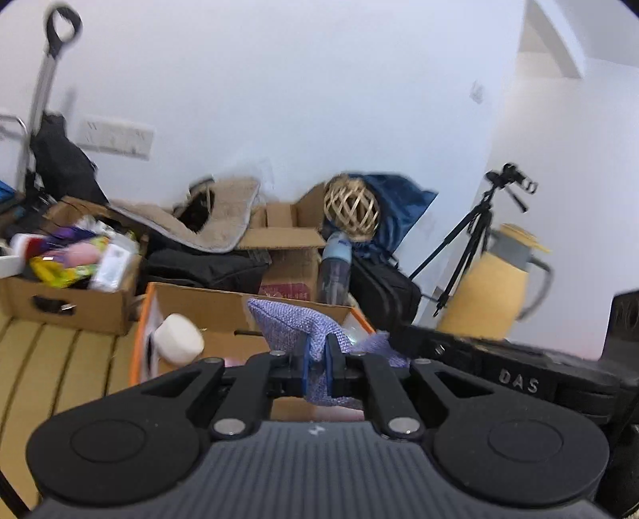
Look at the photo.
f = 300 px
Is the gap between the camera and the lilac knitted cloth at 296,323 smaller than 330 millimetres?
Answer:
yes
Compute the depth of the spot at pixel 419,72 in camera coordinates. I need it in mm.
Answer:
around 930 millimetres
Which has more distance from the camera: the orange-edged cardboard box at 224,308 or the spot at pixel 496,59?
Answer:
the spot at pixel 496,59
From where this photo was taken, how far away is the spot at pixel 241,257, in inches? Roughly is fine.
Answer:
around 19 inches
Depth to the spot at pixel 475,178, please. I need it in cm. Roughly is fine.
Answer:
around 126 centimetres
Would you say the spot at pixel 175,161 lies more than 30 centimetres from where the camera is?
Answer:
yes
